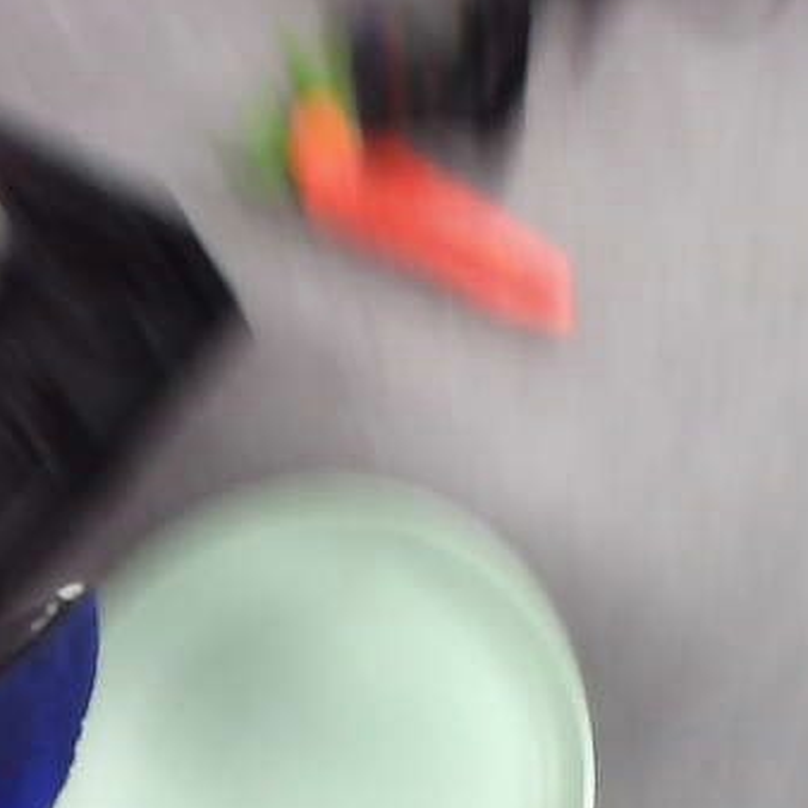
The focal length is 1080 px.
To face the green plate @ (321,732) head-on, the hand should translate 5.3 cm left and 18.0 cm down.
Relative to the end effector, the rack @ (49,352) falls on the left.
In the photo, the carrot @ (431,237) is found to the left of the gripper.
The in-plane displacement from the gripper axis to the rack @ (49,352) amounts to 17.6 cm left and 7.0 cm down.
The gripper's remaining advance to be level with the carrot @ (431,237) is 34.3 cm.
